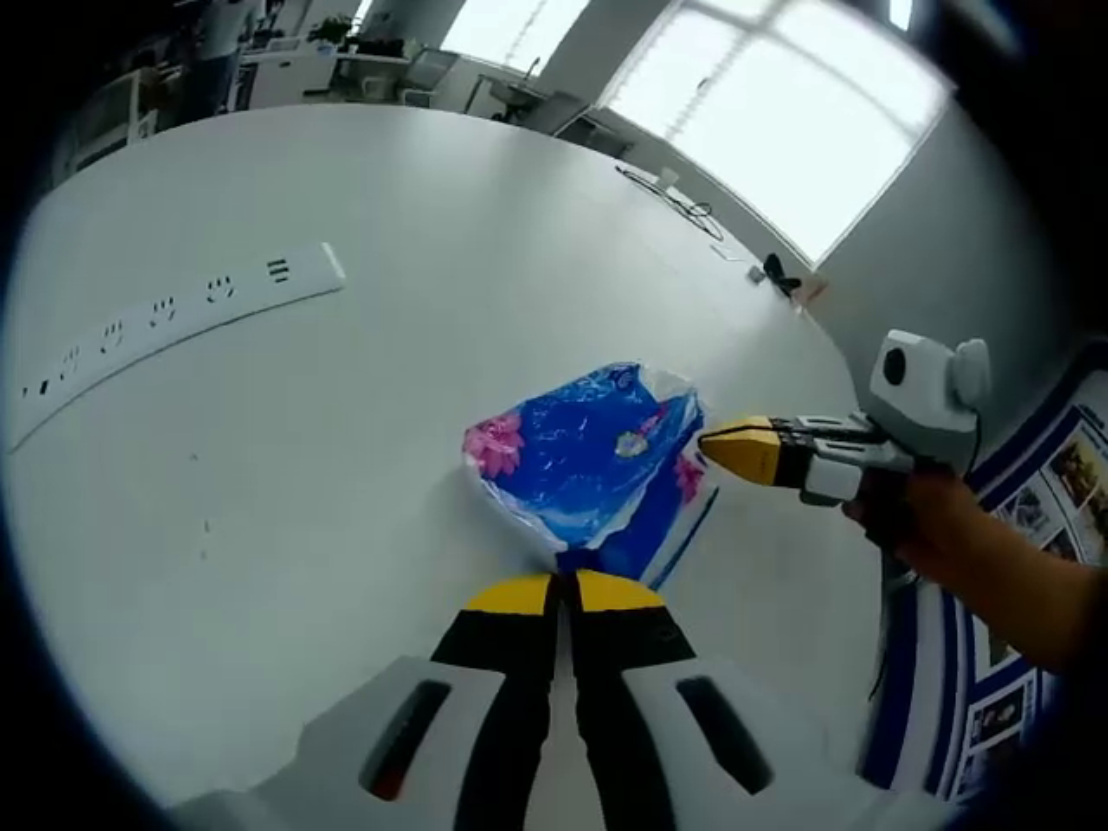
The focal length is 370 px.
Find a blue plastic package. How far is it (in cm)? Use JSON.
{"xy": [591, 463], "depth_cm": 14.7}
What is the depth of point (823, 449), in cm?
16.4
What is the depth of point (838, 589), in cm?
25.1
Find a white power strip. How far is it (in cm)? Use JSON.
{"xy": [305, 272], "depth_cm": 17.3}
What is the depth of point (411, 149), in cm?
35.7
